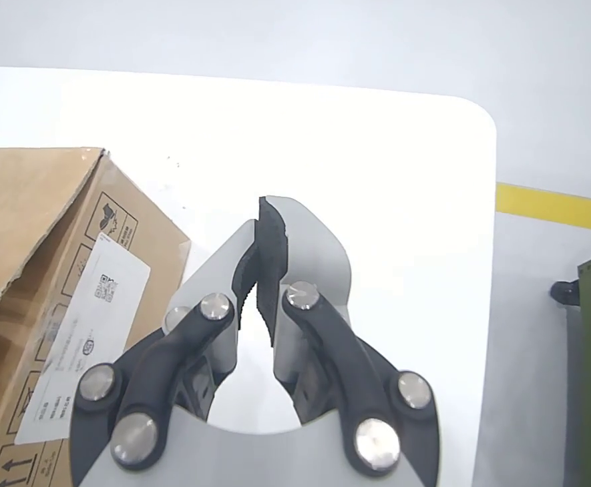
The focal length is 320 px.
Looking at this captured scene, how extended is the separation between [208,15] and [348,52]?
2.506ft

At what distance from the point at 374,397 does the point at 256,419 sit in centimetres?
25.0

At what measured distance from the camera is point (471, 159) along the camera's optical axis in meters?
0.350

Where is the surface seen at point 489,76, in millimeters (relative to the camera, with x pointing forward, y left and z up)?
(1176, -716, 614)

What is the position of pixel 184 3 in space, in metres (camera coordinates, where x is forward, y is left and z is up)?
(1.532, 0.585, 1.263)

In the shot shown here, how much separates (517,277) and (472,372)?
2.533 feet

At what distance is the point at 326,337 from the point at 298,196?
0.288 m

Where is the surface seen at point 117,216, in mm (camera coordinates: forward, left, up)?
(223, 132, 19)

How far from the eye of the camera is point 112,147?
1.368 feet

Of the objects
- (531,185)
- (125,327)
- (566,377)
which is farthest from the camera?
(531,185)

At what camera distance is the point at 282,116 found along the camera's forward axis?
1.316ft

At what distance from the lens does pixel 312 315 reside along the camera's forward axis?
3.28 inches

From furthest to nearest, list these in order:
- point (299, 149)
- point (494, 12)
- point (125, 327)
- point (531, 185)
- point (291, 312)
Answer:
point (494, 12), point (531, 185), point (299, 149), point (125, 327), point (291, 312)

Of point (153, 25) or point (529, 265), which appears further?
point (153, 25)

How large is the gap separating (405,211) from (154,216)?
0.244 metres

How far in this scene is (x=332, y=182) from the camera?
0.359 meters

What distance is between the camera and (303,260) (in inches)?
3.85

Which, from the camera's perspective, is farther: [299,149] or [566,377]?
[566,377]

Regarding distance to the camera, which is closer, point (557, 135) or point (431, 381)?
point (431, 381)

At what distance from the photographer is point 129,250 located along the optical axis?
24.2 cm

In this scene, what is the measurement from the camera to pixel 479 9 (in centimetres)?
131.3

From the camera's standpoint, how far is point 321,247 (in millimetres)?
100

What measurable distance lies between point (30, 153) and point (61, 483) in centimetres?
22.9
